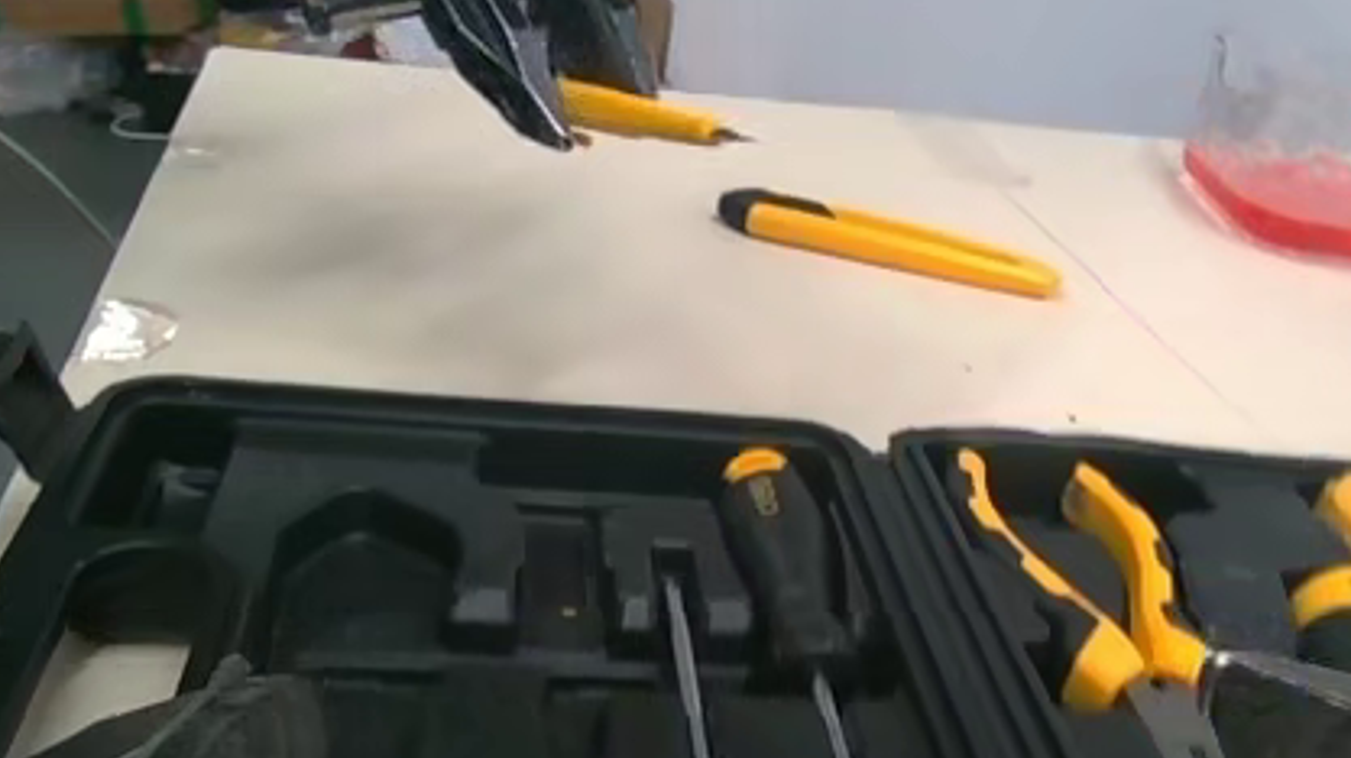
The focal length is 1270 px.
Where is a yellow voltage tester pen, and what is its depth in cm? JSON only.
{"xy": [775, 218], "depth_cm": 54.6}
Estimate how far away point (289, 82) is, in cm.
64.2
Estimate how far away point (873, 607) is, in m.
0.29
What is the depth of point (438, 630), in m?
0.28
